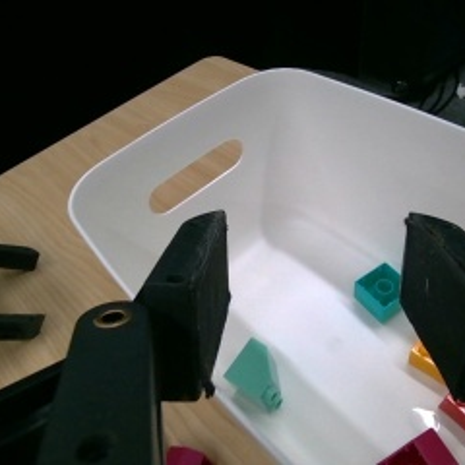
### If the camera image is displayed rotated a half-turn, which side, left or right, would the mint brick at pixel (x=254, y=374) be on relative to the teal brick at pixel (x=376, y=291)?
right

### In a left-to-right mirrored copy of this picture, which half holds the teal brick at pixel (x=376, y=291): left or right?
left

